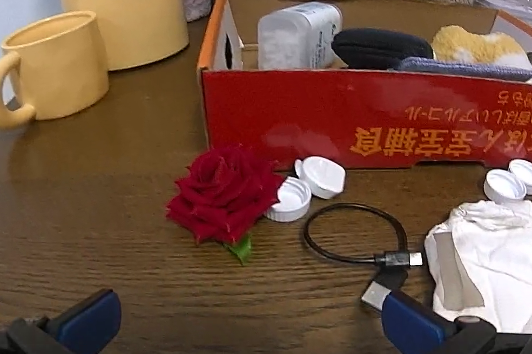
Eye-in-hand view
> Of the two, the matching mug @ column 55, row 63 and the velvety red fabric rose @ column 229, row 188, which one is farther back?
the matching mug
> Give your best guess for how wide the velvety red fabric rose @ column 229, row 188 is. In cm, please. No need to be exact. Don't use digits.
five centimetres
> distance the velvety red fabric rose @ column 229, row 188 and the matching mug @ column 55, row 63
In cm, please. No need to be exact. Don't use digits.
twenty-two centimetres
